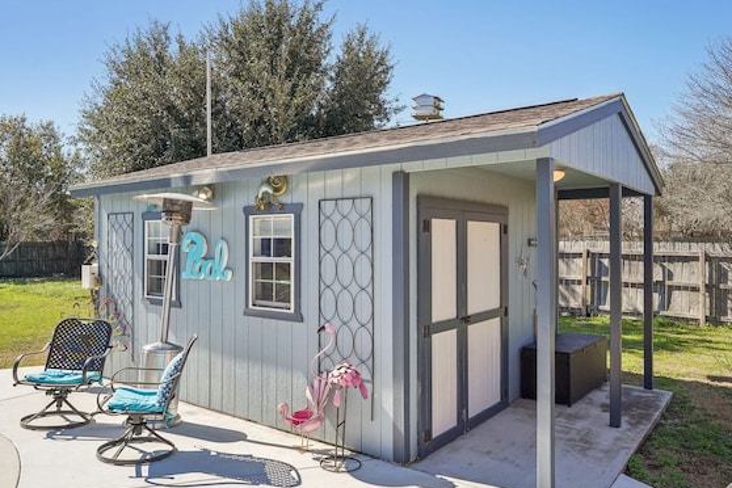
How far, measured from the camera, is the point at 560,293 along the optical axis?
11737 mm

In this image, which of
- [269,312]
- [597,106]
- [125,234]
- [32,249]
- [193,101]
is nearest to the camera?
[597,106]

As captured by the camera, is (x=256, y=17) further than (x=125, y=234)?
Yes

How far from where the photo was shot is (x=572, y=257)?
11560 mm

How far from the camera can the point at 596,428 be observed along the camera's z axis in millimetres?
4778

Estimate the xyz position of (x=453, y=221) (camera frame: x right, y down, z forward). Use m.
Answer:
(0.77, -0.20, 4.61)

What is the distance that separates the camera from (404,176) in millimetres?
3977

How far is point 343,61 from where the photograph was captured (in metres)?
15.2

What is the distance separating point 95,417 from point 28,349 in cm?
403

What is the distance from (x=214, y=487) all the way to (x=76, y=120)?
45.5 feet

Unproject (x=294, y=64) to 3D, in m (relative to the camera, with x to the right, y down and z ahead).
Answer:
(-1.99, -5.02, 14.64)

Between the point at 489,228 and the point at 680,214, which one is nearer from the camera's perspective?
the point at 489,228

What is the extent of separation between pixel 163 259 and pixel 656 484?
515cm

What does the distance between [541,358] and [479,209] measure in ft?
6.41

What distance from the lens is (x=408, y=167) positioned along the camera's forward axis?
3917 millimetres

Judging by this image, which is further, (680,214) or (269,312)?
(680,214)

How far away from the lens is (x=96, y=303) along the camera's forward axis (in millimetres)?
6864

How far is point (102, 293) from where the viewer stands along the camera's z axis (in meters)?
6.75

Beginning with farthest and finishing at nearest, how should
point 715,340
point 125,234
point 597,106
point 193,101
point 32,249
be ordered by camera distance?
point 32,249 → point 193,101 → point 715,340 → point 125,234 → point 597,106

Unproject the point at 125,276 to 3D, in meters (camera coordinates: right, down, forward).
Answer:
(-2.91, 0.39, 6.41)

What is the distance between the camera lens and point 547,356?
3300mm

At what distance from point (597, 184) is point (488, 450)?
349 cm

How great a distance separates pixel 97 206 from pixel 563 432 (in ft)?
20.1
